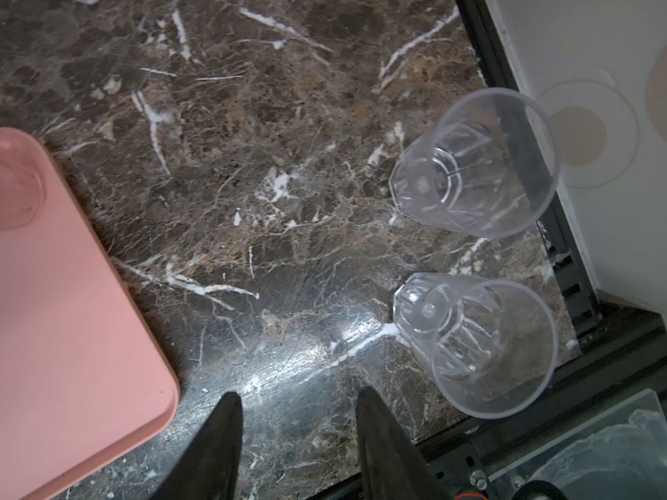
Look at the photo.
Once the photo is flipped left to right, which side of the frame holds the salmon-pink tray located at 24,343, left or right?
Answer:
right
If the photo were flipped vertically, which side would the salmon-pink tray located at 24,343 be on, right or left?
Answer:
left
